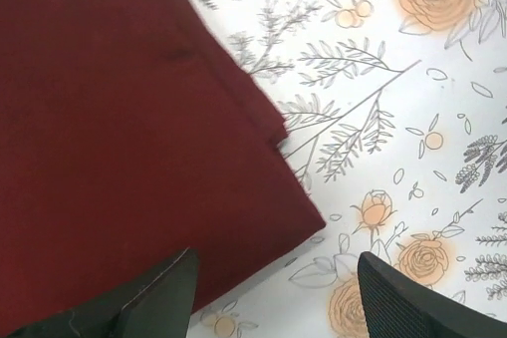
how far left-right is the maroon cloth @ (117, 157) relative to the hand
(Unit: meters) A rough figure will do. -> Left by 0.08 m.
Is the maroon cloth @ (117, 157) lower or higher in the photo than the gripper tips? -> Higher.
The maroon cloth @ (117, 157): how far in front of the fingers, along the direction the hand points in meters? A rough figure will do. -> Approx. 0.06 m.
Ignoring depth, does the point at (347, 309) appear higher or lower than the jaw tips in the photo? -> Lower.
